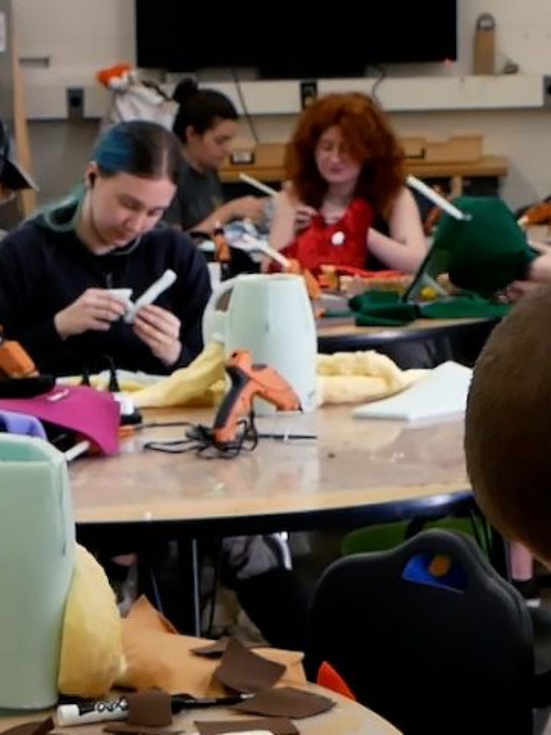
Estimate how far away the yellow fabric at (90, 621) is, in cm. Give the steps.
Edges: (82, 545), (71, 697)
Physical span ~ 13.8 cm
Span in pixels = sqrt((82 - 71)**2 + (697 - 545)**2) = 152 px
Focal length ~ 2720 px
Distance = focal length * physical span / span in pixels = 2720 * 13.8 / 152 = 246.9 cm
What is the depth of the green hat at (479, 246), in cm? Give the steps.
Edges: (436, 225), (532, 264)
Physical span ~ 22.9 cm
Span in pixels = sqrt((532 - 436)**2 + (264 - 225)**2) = 104 px
Distance = focal length * physical span / span in pixels = 2720 * 22.9 / 104 = 598.9 cm
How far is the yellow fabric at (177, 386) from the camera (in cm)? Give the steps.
Edges: (137, 407), (225, 352)
Physical span ~ 18.4 cm
Span in pixels = sqrt((225 - 137)**2 + (407 - 352)**2) = 104 px
Distance = focal length * physical span / span in pixels = 2720 * 18.4 / 104 = 481.2 cm
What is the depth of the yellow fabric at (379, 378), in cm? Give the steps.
Edges: (317, 379), (427, 371)
Physical span ~ 19.8 cm
Span in pixels = sqrt((427 - 317)**2 + (379 - 371)**2) = 110 px
Distance = focal length * physical span / span in pixels = 2720 * 19.8 / 110 = 489.6 cm
